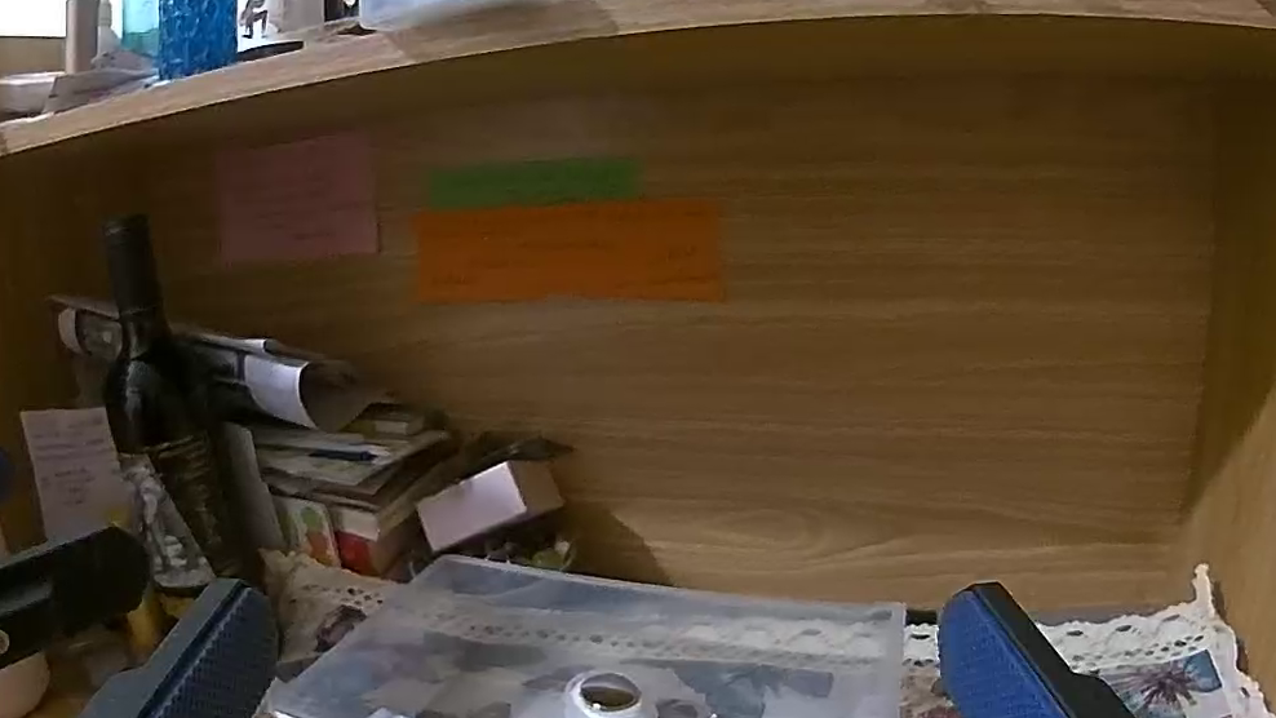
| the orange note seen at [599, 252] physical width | 6.0 cm. |
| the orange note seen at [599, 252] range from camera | 49.9 cm. |
